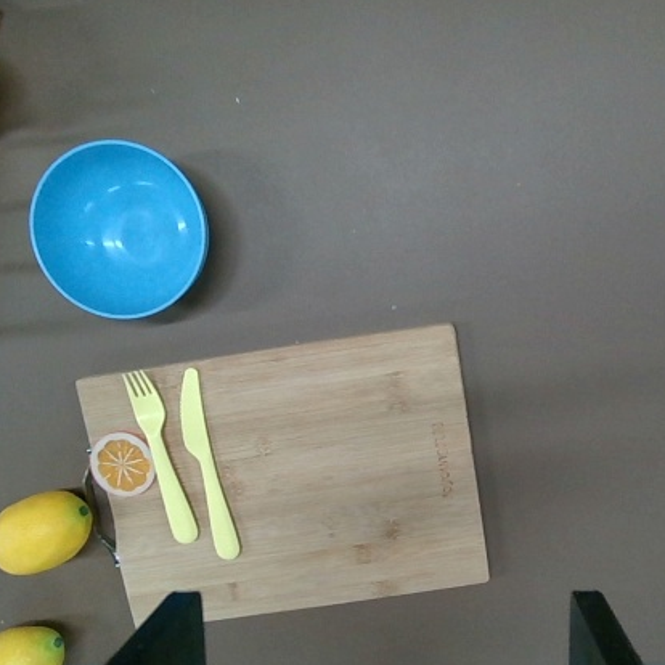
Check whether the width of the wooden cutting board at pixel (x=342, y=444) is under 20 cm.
No.

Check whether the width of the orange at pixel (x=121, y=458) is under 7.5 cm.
Yes.

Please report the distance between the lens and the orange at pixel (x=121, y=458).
0.539 m.

